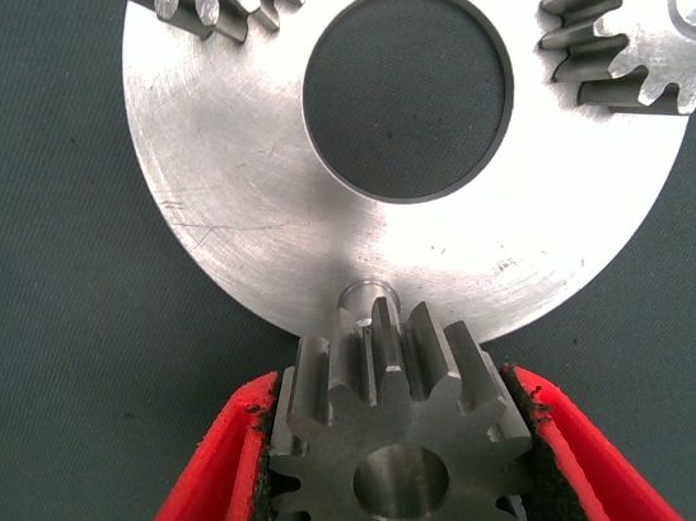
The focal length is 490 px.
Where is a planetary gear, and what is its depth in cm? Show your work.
Pixel: (401, 436)
Opposite edges: (272, 432), (525, 428)
Span in pixels = √((525 − 272)² + (432 − 428)²) = 253 px
Real span ≈ 3.9 cm
Depth = focal length × real span ÷ span in pixels = 490 × 3.9 ÷ 253 = 7.6 cm
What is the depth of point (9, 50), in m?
0.12
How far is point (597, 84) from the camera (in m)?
0.11
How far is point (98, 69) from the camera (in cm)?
12.2
